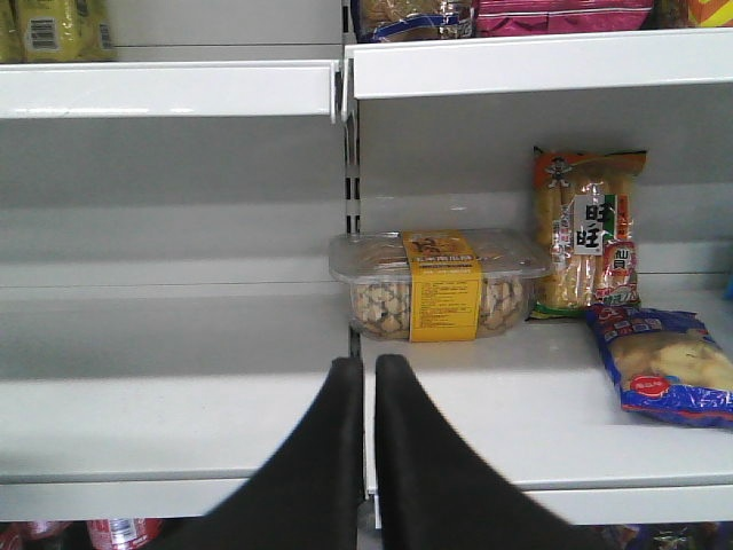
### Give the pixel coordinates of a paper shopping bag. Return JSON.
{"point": null}

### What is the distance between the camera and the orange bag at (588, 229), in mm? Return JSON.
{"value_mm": 658}

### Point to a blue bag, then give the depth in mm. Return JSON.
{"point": [664, 367], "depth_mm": 496}

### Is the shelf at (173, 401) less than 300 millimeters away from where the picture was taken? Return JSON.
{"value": false}

